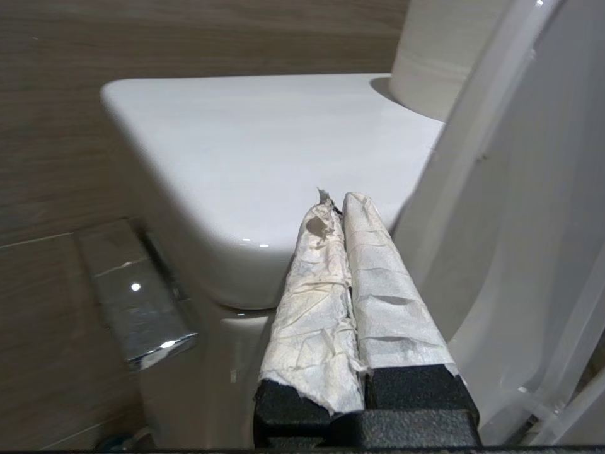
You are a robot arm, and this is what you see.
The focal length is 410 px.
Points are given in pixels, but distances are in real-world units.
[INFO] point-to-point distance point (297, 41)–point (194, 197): 0.292 m
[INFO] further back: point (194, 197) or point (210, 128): point (210, 128)
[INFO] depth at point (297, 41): 0.386 m
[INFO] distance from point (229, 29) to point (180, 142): 0.204 m
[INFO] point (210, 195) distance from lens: 0.149 m
